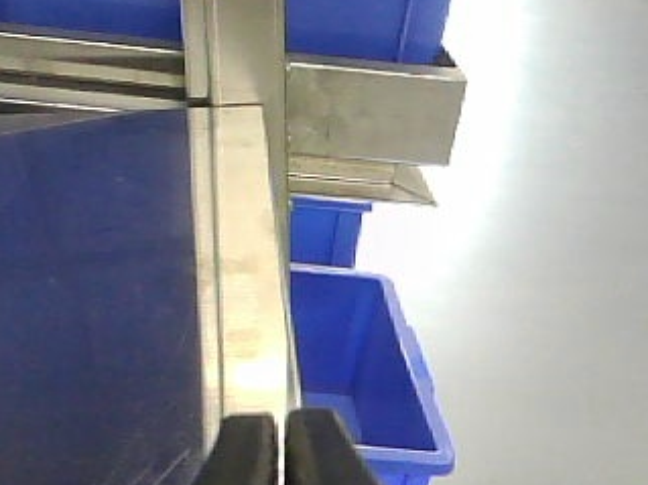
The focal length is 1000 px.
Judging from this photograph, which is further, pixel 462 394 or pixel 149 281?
pixel 462 394

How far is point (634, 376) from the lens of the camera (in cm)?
171.5

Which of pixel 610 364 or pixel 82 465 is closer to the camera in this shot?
pixel 82 465

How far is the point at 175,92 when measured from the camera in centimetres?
68.0

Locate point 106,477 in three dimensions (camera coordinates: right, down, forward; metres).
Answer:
(-0.073, 0.079, 0.335)

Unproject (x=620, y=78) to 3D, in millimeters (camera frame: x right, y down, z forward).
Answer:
(856, -477, 2975)

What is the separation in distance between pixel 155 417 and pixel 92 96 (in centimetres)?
35.2

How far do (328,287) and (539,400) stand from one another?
23.68 inches

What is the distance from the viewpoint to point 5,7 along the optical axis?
2.299ft

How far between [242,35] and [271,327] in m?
0.267

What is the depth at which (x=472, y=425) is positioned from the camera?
1595 mm

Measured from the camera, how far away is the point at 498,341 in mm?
1798

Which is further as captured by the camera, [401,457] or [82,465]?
[401,457]

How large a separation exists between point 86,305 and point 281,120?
256mm

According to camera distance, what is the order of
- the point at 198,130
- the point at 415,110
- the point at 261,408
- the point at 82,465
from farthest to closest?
the point at 415,110 > the point at 198,130 > the point at 261,408 > the point at 82,465

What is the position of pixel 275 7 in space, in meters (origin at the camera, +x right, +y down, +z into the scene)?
(-0.030, -0.145, 0.620)

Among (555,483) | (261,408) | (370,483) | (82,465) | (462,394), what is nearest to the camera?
(370,483)

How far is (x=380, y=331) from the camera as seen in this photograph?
3.806ft

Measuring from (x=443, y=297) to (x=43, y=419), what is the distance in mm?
1594

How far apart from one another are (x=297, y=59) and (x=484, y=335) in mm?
1183

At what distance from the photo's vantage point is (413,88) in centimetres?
71.3

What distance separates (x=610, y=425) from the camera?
1.602 meters

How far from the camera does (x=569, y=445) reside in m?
1.556
